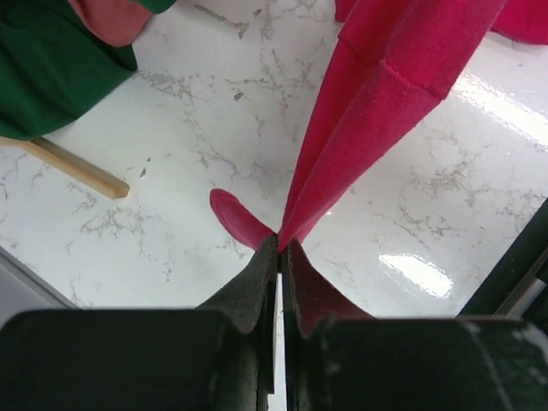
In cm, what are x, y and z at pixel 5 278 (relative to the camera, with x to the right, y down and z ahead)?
(-30.7, 8.3, 44.0)

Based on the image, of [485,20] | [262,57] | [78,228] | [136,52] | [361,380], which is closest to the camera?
[361,380]

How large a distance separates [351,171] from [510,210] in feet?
0.893

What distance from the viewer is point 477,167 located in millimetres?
321

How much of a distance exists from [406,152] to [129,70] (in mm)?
279

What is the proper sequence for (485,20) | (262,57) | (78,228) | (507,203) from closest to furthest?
1. (485,20)
2. (507,203)
3. (262,57)
4. (78,228)

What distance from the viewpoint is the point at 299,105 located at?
351 mm

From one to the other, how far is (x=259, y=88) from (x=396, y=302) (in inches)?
9.35

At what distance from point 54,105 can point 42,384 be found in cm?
40.9

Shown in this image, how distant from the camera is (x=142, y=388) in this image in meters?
0.031

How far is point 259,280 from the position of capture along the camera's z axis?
0.096 m

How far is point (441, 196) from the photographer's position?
33.0cm

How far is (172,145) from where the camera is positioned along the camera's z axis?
0.384 metres

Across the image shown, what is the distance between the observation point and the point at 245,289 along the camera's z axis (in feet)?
0.301

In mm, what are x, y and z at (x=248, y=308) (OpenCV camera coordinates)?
(-5, 22, 80)

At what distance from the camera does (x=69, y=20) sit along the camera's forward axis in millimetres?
351

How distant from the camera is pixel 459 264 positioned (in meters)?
0.332

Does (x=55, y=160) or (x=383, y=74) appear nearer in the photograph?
(x=383, y=74)

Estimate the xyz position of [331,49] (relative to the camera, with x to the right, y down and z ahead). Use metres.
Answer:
(0.052, -0.142, 0.339)

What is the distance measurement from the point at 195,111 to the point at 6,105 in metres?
0.172

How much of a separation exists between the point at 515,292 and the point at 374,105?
305mm

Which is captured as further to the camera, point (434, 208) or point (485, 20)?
point (434, 208)

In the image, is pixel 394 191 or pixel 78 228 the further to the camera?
pixel 78 228
